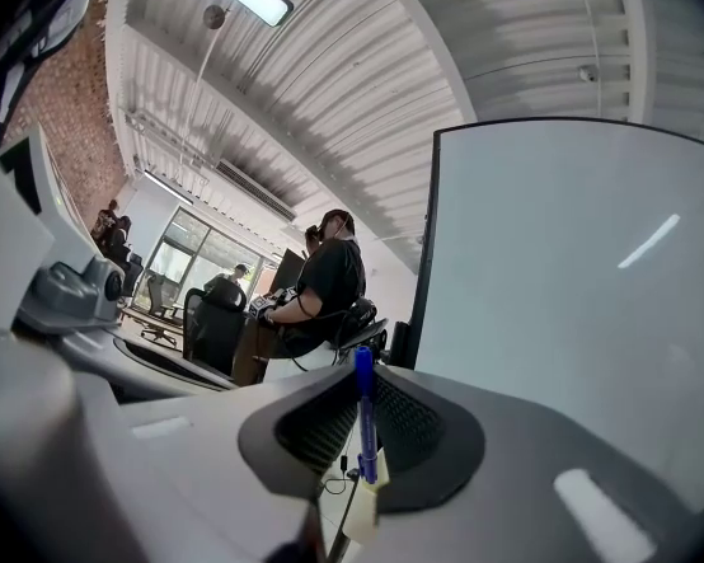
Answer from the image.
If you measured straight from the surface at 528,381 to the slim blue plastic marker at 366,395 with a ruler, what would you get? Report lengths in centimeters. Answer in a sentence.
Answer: The surface at 528,381 and the slim blue plastic marker at 366,395 sit about 22.8 cm from each other.
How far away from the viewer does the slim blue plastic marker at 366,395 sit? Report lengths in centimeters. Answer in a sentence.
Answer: From where the picture was taken, the slim blue plastic marker at 366,395 is about 10.2 cm away.
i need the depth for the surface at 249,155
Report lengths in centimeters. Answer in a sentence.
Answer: The camera sees the surface at 249,155 at a depth of 213.9 cm.
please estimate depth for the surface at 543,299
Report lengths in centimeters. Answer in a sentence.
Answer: The distance between the lens and the surface at 543,299 is 19.0 cm.
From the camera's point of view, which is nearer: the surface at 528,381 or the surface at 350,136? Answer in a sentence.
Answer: Between the surface at 528,381 and the surface at 350,136, the one more in the foreground is the surface at 528,381.
